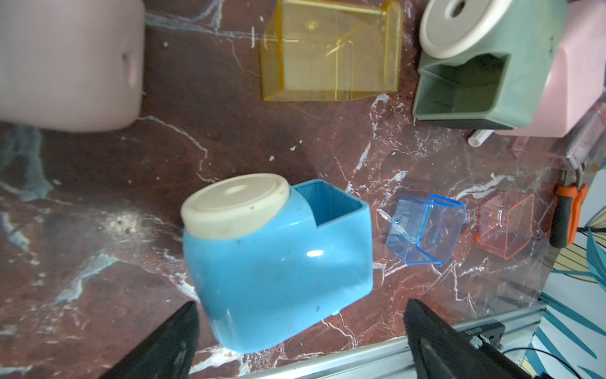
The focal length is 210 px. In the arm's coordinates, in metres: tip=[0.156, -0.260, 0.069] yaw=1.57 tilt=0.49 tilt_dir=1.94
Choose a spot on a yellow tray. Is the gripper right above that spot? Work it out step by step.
Yellow tray: at (331, 52)
Spot straight below the gripper: (302, 308)
Offset right in the picture: about 0.021 m
Offset up in the picture: about 0.100 m
Picture right, in the arm's axes = (cos(yaw), sin(yaw)) = (cos(1.57), sin(1.57)) = (0.001, 1.000)
Picture up, in the arm's axes = (-sin(yaw), cos(yaw)) = (-1.000, 0.001)
Move = offset right * picture right + offset up * picture up = 0.021 * (0.001, 1.000) + 0.100 * (-1.000, 0.001) = (-0.100, 0.021) m
Target = tip + move = (0.156, -0.260) + (-0.100, 0.021) = (0.056, -0.239) m
Distance to move = sqrt((-0.100)^2 + 0.021^2) = 0.102 m
Lined up (within 0.02 m)? 0.102 >= 0.02, so no
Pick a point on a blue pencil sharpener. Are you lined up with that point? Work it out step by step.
Blue pencil sharpener: at (278, 262)
Spot straight below the gripper: (302, 308)
Offset right in the picture: about -0.010 m
Offset up in the picture: about 0.024 m
Picture right, in the arm's axes = (cos(yaw), sin(yaw)) = (cos(1.57), sin(1.57)) = (0.001, 1.000)
Picture up, in the arm's axes = (-sin(yaw), cos(yaw)) = (-1.000, 0.001)
Move = offset right * picture right + offset up * picture up = -0.010 * (0.001, 1.000) + 0.024 * (-1.000, 0.001) = (-0.024, -0.010) m
Target = tip + move = (0.156, -0.260) + (-0.024, -0.010) = (0.132, -0.270) m
Distance to move = sqrt((-0.024)^2 + (-0.010)^2) = 0.026 m
Lined up (within 0.02 m)? 0.026 >= 0.02, so no
